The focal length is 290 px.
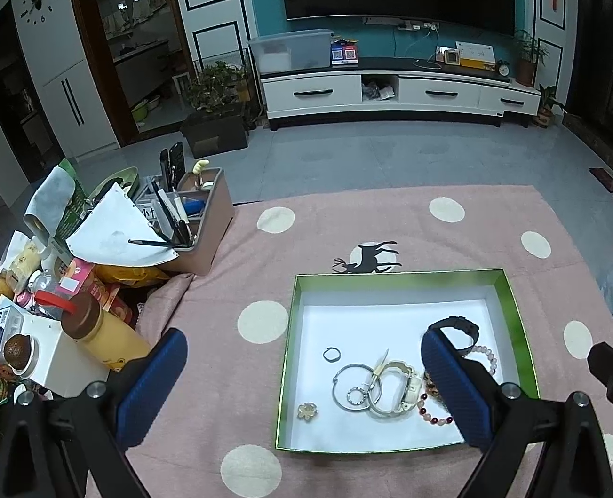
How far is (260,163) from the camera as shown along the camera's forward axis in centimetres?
152.7

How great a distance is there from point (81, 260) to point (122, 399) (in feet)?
1.289

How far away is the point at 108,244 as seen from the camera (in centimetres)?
38.2

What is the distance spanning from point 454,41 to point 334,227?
1.990 metres

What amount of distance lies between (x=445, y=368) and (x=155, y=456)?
1.218ft

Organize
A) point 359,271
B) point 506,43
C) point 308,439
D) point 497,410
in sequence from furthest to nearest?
1. point 506,43
2. point 359,271
3. point 308,439
4. point 497,410

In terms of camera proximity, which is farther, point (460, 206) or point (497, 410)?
point (460, 206)

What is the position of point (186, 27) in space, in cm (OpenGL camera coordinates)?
(-81.0, 150.5, -140.7)

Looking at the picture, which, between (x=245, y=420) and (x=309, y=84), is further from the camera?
(x=309, y=84)

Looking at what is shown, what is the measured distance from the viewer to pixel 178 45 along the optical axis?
2.741 m

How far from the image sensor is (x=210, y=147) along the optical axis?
1.643 m

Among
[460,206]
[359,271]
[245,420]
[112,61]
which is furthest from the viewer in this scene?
[112,61]

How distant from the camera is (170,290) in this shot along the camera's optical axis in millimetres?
415

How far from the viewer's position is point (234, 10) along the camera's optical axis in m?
1.354

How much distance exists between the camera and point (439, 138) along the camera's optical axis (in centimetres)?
156.6

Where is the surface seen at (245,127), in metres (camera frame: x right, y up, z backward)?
(-0.380, 0.760, -1.666)

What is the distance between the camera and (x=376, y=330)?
36.0 cm

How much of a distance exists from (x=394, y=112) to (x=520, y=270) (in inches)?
63.54

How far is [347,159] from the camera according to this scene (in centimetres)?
146.1

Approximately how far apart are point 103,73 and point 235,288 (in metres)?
2.494

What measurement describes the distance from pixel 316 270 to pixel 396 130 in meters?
1.555

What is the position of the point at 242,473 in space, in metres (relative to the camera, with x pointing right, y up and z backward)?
(-0.073, -0.257, -0.251)

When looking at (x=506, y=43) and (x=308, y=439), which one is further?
(x=506, y=43)
